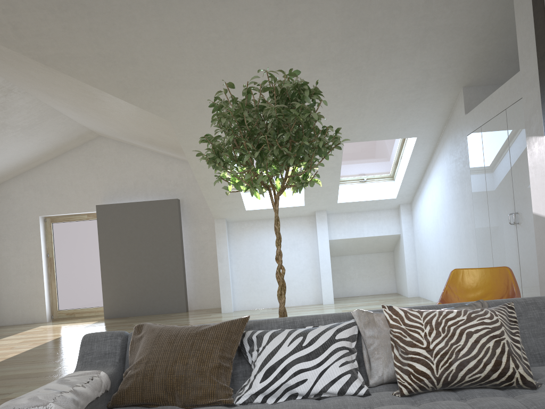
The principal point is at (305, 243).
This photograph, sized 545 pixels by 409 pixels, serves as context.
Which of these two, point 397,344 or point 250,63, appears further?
point 250,63

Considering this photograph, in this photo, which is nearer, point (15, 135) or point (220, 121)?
point (220, 121)

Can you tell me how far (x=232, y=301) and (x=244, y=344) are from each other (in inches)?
264

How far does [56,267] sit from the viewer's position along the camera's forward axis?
9.78 meters

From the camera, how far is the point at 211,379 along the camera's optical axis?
6.26ft

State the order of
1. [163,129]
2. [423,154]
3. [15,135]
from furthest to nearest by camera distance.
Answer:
[15,135], [423,154], [163,129]

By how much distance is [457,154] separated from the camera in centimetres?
616

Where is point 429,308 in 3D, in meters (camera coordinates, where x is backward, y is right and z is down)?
(-2.25, 0.59, 0.31)

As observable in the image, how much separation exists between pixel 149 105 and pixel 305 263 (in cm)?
419

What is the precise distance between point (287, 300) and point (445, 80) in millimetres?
4776

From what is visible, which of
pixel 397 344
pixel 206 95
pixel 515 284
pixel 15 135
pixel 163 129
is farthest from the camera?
pixel 15 135

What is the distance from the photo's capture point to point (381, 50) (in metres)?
5.15

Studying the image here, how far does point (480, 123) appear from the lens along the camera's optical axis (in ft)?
17.6

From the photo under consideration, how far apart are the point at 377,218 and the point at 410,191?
0.88 metres

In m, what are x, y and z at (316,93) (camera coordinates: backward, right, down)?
(-2.46, 0.06, -0.78)

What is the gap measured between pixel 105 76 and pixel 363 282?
6181 millimetres

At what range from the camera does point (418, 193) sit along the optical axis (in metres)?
8.17

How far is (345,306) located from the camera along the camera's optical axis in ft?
26.6

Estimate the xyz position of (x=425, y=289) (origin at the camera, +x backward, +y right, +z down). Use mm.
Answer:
(-8193, 2087, 793)

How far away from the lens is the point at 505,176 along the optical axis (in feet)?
15.9

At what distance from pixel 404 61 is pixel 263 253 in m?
4.53

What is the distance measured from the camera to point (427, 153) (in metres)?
7.14

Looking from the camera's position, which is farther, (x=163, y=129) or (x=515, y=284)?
(x=163, y=129)
